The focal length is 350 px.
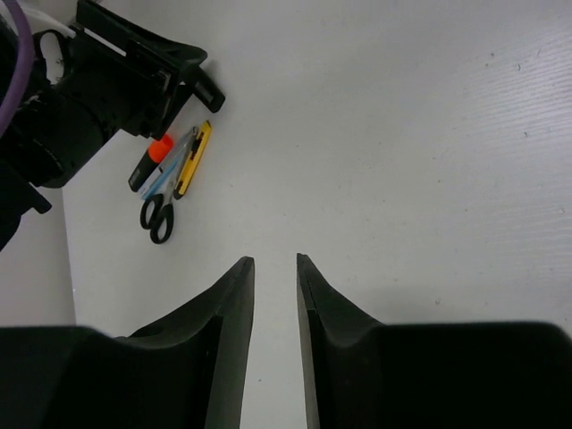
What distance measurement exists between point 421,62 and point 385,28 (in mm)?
43

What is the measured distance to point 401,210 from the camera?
280mm

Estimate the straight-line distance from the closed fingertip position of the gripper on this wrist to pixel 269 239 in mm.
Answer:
214

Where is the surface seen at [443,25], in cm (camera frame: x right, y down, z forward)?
(11.3, -13.9, 25.4)

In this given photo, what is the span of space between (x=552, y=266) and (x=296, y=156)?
8.53 inches

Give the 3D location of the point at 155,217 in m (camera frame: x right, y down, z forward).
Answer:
(-0.177, 0.001, 0.470)

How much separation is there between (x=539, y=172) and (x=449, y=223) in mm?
64

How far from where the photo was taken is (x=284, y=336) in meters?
0.357

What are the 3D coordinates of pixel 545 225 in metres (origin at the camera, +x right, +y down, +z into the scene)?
(0.165, 0.005, 0.224)

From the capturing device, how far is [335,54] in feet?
1.007

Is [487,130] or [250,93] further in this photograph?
[250,93]

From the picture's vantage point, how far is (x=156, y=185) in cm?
46.3

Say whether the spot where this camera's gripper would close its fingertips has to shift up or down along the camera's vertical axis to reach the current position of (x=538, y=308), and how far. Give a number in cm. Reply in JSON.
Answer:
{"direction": "down", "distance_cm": 4.1}

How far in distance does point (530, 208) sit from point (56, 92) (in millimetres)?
338

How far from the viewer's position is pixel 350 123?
0.302 meters

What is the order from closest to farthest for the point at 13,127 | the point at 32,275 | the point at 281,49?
the point at 13,127 < the point at 281,49 < the point at 32,275

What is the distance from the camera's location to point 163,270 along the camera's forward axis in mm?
477

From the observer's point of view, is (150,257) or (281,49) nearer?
(281,49)

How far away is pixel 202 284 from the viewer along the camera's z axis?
1.408 ft

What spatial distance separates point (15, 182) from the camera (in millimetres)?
223

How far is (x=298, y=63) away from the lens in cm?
33.0

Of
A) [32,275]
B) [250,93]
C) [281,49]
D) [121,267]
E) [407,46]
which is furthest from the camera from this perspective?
[32,275]

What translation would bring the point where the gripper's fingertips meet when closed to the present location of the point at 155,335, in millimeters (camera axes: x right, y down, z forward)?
(-21, 4, -80)

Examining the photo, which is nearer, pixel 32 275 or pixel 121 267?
pixel 121 267

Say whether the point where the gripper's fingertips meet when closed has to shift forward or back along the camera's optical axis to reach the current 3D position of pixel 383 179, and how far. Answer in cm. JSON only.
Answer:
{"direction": "forward", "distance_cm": 13.8}

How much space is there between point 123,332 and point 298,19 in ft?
1.655

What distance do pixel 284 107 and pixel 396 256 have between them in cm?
17.5
